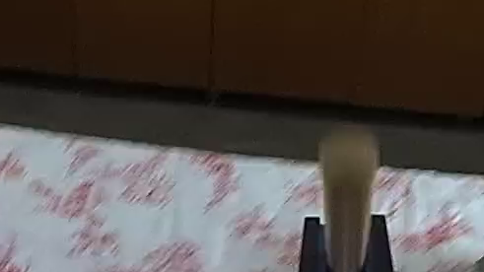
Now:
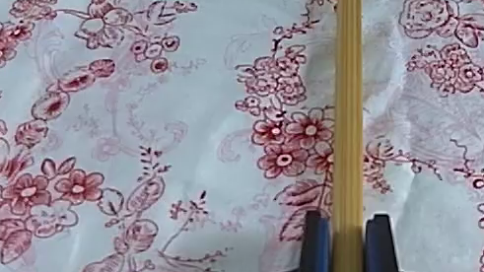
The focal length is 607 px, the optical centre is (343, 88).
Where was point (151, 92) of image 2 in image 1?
out of view
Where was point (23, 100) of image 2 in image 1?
out of view
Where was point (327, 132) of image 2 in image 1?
out of view
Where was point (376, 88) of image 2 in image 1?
out of view
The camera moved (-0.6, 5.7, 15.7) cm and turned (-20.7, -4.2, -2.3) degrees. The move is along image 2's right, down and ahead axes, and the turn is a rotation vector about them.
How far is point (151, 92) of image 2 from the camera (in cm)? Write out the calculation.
Same point in image 1: out of view, so can't triangulate
Estimated depth ≈ 14.9 cm
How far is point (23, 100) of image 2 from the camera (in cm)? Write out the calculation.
Same point in image 1: out of view, so can't triangulate
Estimated depth ≈ 14.2 cm
